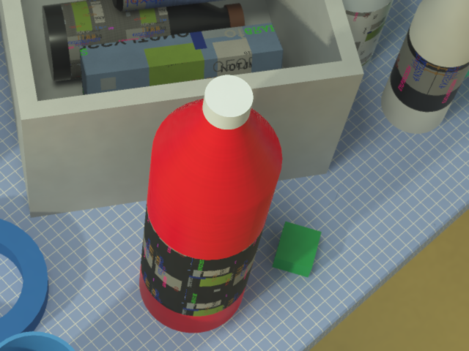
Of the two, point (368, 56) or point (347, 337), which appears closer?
point (368, 56)

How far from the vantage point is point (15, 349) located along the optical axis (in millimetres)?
934

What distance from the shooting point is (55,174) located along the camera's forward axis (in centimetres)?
100.3

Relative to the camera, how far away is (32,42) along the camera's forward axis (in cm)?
113.9

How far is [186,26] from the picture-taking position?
1.090 m

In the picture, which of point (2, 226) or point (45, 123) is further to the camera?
point (2, 226)

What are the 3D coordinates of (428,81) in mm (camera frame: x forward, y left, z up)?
(1062, -163, 79)

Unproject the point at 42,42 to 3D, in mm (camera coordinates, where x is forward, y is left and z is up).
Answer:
(1140, 173, 120)

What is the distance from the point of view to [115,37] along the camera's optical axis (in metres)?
1.079

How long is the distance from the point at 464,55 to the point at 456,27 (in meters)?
0.034

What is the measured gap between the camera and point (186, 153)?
811 mm

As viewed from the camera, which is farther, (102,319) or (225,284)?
(102,319)

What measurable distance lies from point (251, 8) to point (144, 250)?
1.034 ft

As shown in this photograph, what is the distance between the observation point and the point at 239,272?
3.092 feet

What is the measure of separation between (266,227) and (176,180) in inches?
10.71

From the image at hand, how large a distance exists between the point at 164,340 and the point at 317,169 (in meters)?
0.204

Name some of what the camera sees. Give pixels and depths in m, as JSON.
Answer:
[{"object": "block", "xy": [297, 249], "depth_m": 1.055}]

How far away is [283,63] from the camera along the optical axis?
1.153 metres
